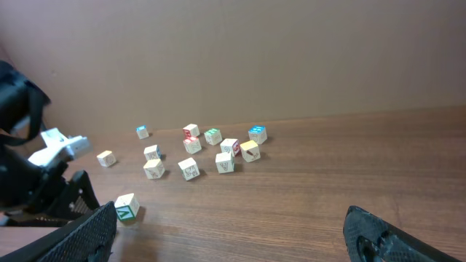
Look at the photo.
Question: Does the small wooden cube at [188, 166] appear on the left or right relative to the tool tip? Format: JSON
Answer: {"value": "left"}

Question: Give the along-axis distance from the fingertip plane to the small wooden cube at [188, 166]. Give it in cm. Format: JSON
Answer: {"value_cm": 31.7}

